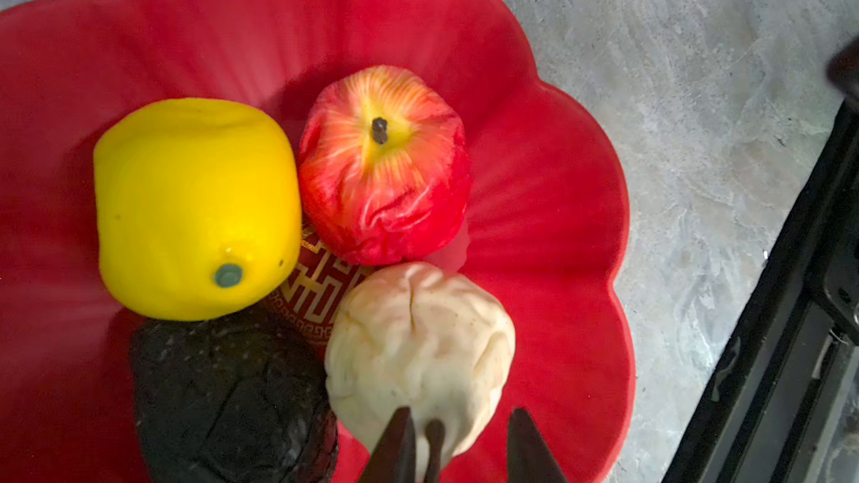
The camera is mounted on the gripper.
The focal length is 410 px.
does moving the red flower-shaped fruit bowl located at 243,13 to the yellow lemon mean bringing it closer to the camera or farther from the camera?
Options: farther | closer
closer
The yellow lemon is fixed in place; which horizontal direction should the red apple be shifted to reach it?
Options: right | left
left
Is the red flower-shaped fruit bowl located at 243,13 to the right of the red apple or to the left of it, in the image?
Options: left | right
left
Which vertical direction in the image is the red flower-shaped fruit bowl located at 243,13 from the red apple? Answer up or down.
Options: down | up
up
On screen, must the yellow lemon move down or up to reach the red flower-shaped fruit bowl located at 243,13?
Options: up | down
up
